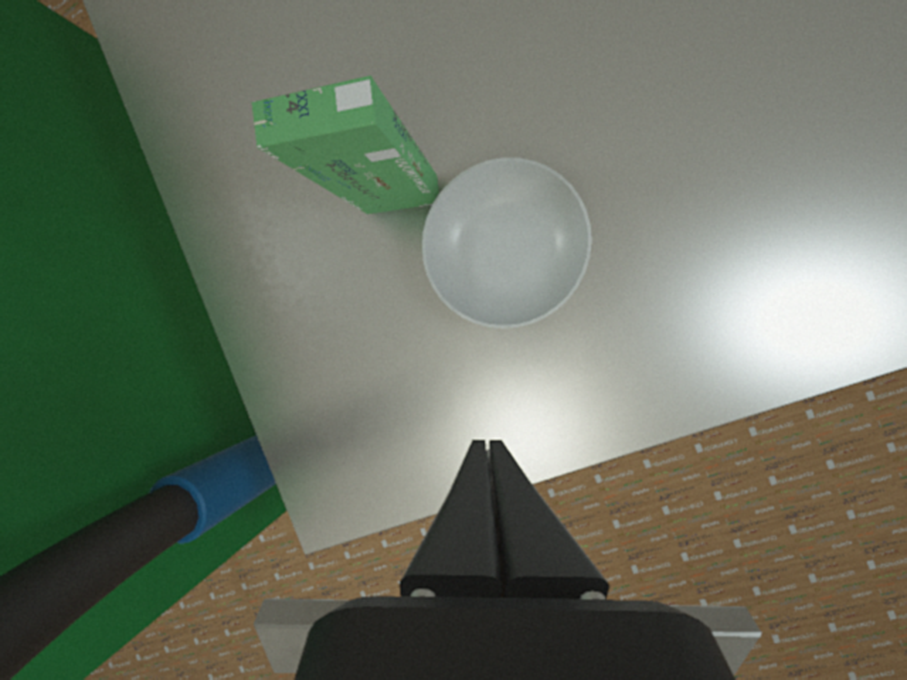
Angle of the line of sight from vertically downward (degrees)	11
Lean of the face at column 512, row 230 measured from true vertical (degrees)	90
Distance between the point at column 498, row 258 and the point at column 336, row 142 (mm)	209
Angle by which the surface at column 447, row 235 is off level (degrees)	38
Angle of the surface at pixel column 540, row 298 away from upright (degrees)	50
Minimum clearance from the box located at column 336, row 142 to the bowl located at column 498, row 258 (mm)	6
